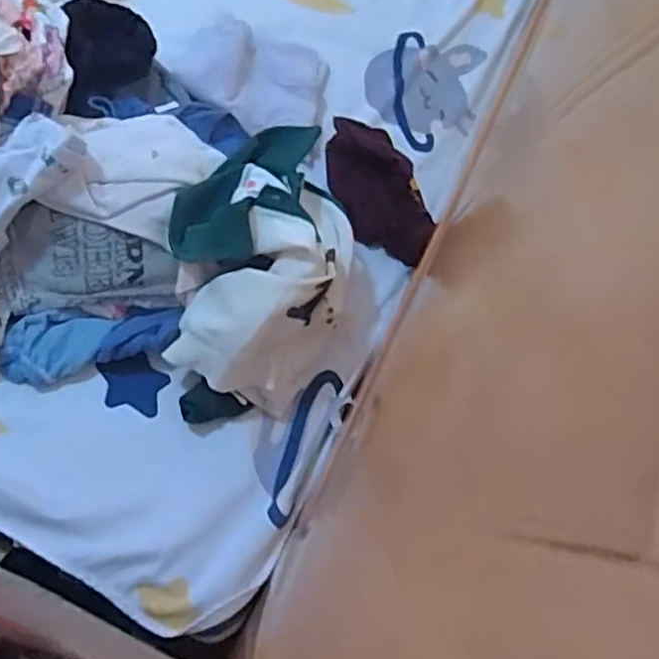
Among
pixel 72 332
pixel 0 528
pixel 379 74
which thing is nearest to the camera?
pixel 0 528

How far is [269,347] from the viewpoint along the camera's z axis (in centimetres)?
65.4

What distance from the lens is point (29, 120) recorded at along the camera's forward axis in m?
0.645

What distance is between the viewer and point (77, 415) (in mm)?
674

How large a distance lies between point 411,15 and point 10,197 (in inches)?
23.73

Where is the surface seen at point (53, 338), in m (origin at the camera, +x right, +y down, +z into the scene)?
(-0.293, 0.008, 0.677)

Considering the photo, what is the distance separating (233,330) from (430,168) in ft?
1.223

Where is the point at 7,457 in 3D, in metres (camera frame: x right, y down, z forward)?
(-0.323, 0.125, 0.643)

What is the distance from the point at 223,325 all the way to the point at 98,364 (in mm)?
161

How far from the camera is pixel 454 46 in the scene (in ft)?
2.996

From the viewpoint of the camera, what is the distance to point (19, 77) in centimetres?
61.8

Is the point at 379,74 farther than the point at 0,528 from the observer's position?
Yes

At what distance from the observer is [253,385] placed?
0.665 m

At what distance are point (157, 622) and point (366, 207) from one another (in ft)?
1.574

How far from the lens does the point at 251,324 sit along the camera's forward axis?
0.610m

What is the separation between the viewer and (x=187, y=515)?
25.36 inches

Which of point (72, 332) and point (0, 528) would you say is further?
point (72, 332)

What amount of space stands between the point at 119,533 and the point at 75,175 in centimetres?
35.5

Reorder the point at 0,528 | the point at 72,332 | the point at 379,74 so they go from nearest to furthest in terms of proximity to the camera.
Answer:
the point at 0,528
the point at 72,332
the point at 379,74

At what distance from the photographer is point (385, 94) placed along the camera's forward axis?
864 millimetres

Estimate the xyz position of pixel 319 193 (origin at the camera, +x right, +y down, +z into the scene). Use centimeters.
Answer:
(-1.6, -15.1, 72.8)

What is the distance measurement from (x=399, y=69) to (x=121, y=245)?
449mm
